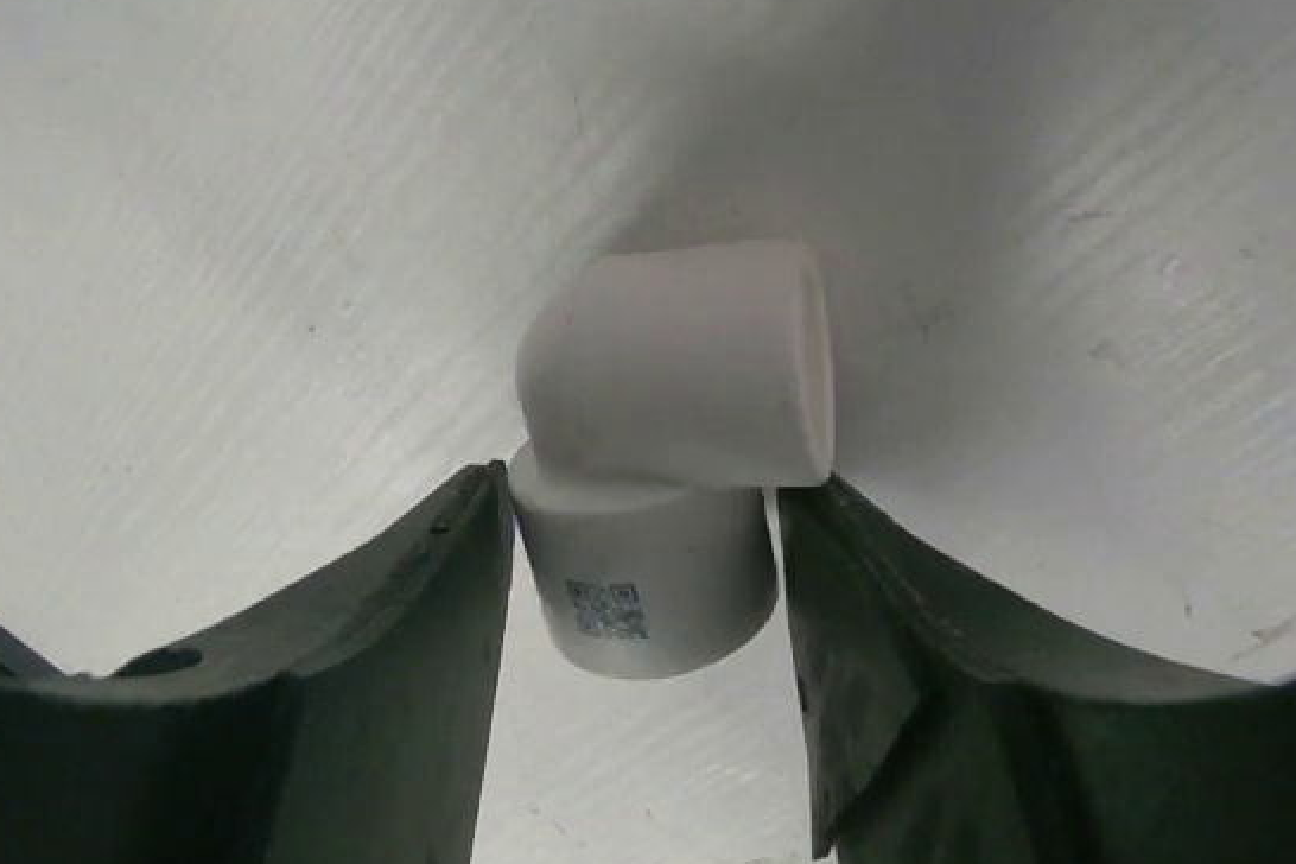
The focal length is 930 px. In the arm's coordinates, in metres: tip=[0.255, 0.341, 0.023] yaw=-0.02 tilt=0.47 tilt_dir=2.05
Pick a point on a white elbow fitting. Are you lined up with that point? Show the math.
White elbow fitting: pixel (675, 366)
Going straight down, the gripper lands at: (644, 483)
Offset right in the image ≈ 0.008 m
Offset up in the image ≈ 0.031 m
Image right, in the arm's axes = (cos(yaw), sin(yaw)) = (cos(-0.02), sin(-0.02)) = (1.000, -0.020)
Image up, in the arm's axes = (-sin(yaw), cos(yaw)) = (0.020, 1.000)
Move = offset right · image right + offset up · image up = 0.008 · (1.000, -0.020) + 0.031 · (0.020, 1.000) = (0.009, 0.031) m
New position = tip + move = (0.255, 0.341) + (0.009, 0.031) = (0.264, 0.372) m
Distance to move = √(0.009² + 0.031²) = 0.032 m
Lined up (within 0.02 m)? 0.032 ≥ 0.02, so no
